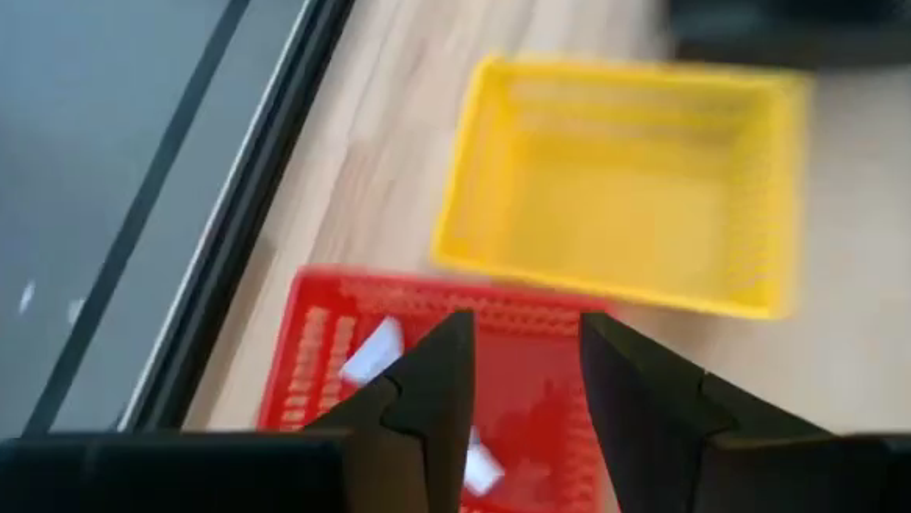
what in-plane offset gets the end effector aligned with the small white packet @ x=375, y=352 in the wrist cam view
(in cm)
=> left: 6.8 cm / down: 8.7 cm
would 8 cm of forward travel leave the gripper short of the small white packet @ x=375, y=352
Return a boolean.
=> true
